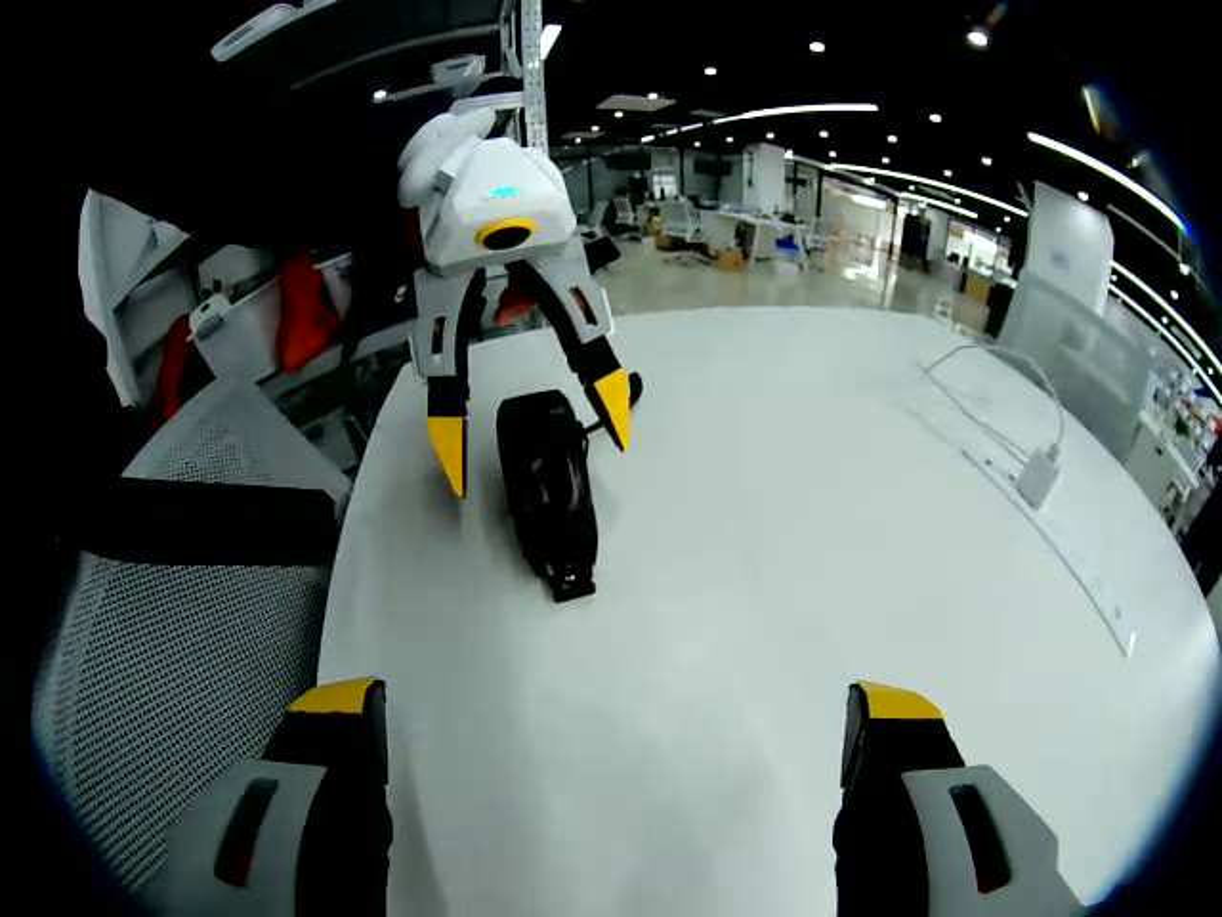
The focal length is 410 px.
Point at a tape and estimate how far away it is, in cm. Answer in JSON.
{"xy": [548, 490], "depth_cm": 20.7}
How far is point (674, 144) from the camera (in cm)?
411.5
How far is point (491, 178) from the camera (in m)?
0.123
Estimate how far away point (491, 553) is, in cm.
24.5
